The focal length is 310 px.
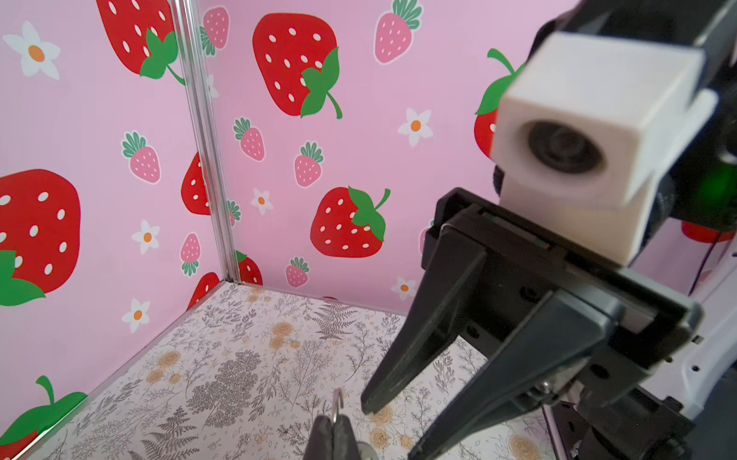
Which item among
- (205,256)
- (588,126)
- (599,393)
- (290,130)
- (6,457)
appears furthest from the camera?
(205,256)

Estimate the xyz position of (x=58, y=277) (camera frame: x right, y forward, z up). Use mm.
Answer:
(-488, 425, -68)

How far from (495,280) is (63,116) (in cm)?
62.0

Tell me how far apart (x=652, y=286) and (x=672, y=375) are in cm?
31.3

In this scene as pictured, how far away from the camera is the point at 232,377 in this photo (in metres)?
0.509

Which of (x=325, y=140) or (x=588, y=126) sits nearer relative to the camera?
(x=588, y=126)

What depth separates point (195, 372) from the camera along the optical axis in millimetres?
510

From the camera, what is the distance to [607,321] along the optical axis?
0.113 m

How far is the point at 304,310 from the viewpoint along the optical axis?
691 mm

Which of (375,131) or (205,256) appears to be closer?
(375,131)

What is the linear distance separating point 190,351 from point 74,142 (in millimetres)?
388

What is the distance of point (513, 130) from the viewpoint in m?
0.090

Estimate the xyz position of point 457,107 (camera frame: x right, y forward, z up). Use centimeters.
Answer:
(15.2, 58.5, 19.9)

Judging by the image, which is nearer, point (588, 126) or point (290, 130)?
point (588, 126)

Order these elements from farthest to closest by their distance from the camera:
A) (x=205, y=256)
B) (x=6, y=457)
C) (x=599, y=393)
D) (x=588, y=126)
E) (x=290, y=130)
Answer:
(x=205, y=256) > (x=290, y=130) > (x=6, y=457) > (x=599, y=393) > (x=588, y=126)

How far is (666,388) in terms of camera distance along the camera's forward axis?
0.337 m

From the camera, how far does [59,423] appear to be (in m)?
0.416

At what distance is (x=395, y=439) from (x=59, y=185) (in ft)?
2.040

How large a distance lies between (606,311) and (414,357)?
0.069 meters

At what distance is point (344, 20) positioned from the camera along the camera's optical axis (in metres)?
0.577

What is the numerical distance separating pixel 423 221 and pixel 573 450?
411 millimetres

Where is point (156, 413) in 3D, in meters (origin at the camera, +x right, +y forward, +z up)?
(-0.340, 0.435, -0.275)

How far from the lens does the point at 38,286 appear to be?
0.400 metres
